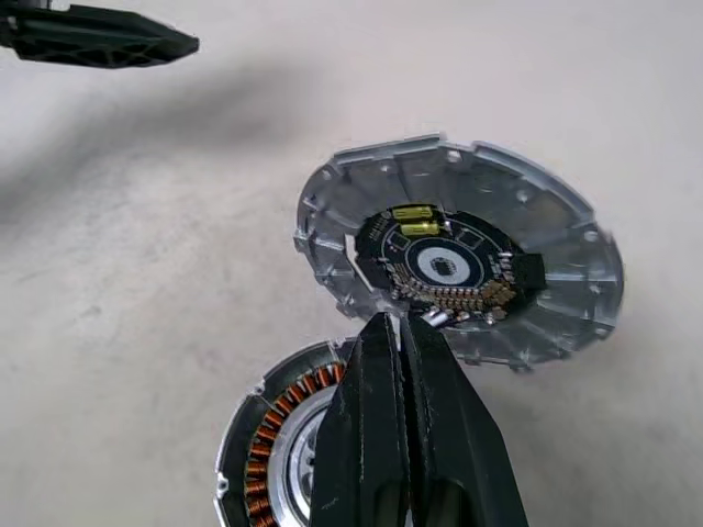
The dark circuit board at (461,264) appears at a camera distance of 128 mm.
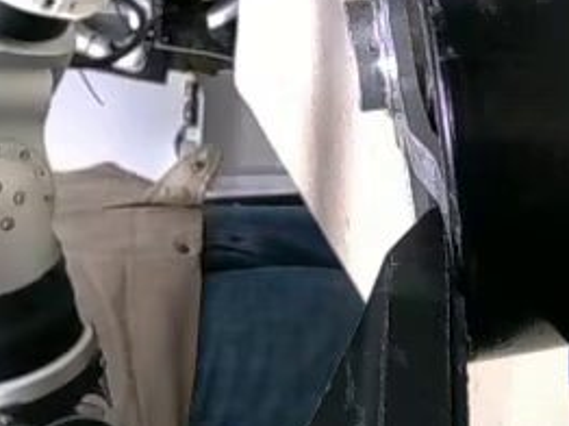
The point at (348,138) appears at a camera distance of 392 mm.
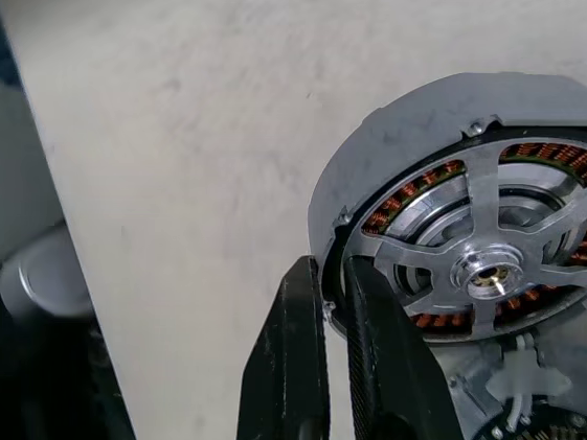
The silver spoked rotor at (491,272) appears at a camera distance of 104 mm.
